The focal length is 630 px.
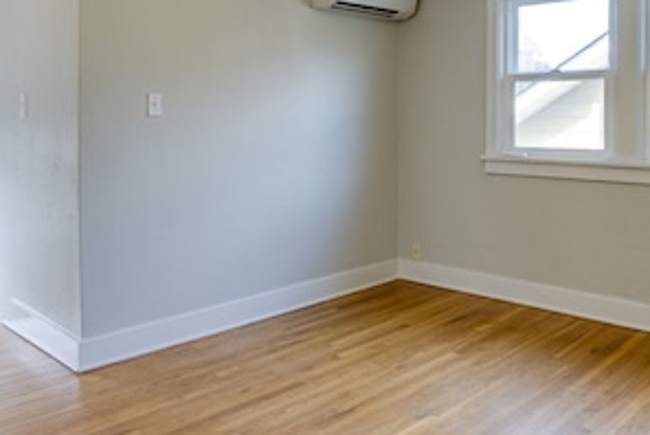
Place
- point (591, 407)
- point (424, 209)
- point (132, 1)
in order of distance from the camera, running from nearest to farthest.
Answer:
1. point (591, 407)
2. point (132, 1)
3. point (424, 209)

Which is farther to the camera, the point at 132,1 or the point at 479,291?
the point at 479,291

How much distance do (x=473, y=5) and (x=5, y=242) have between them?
3263 millimetres

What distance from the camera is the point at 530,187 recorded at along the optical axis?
13.0 ft

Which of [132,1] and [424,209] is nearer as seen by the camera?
[132,1]

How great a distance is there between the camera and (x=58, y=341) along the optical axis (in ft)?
11.3

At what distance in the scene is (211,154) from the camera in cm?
365

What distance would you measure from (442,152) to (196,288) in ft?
6.24

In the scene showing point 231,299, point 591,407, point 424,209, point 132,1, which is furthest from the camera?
point 424,209

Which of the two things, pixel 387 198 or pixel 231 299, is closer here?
pixel 231 299

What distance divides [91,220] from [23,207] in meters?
0.73

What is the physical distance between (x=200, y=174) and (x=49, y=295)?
958 mm

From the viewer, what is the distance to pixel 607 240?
363cm

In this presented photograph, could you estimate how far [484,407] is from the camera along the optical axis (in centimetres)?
272

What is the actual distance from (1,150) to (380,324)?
2474 millimetres

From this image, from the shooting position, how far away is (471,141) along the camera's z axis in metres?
4.25

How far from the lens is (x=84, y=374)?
3252 mm

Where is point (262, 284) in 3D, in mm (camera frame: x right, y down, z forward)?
(-353, 380, 3986)

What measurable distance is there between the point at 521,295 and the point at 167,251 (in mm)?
2194

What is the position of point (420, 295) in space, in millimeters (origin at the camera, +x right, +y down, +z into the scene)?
(667, 509, 4362)

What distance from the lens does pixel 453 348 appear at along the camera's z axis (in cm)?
338

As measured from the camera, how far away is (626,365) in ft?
10.1

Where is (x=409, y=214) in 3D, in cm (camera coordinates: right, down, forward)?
(65, -4, 472)
